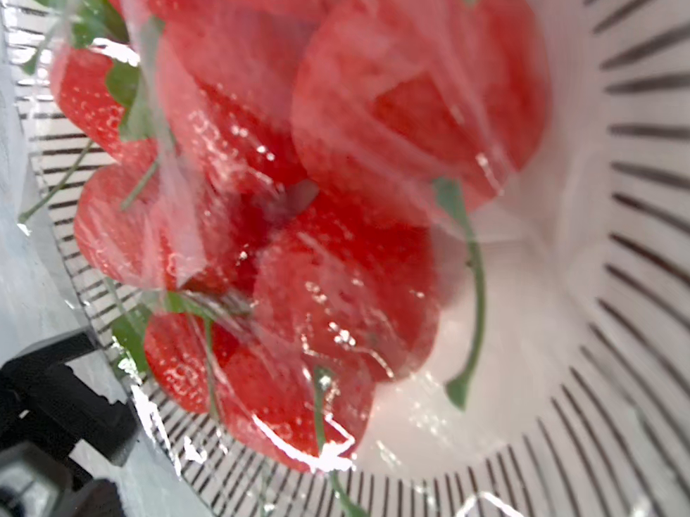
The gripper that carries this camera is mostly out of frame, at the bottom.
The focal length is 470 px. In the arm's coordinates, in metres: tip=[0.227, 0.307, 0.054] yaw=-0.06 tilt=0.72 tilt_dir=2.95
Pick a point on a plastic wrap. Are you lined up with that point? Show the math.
Plastic wrap: pixel (322, 162)
Spot straight below the gripper: (466, 393)
Error right in the image ≈ -0.012 m
Error up in the image ≈ 0.063 m
Image right, in the arm's axes = (cos(yaw), sin(yaw)) = (cos(-0.06), sin(-0.06)) = (0.998, -0.060)
Image up, in the arm's axes = (-sin(yaw), cos(yaw)) = (0.060, 0.998)
Move = error right × image right + error up × image up = -0.012 × (0.998, -0.060) + 0.063 × (0.060, 0.998) = (-0.008, 0.064) m
Goal = tip + move = (0.227, 0.307) + (-0.008, 0.064) = (0.219, 0.371) m
Distance to move = √((-0.008)² + 0.064²) = 0.064 m
Lined up (within 0.02 m)? 0.064 ≥ 0.02, so no
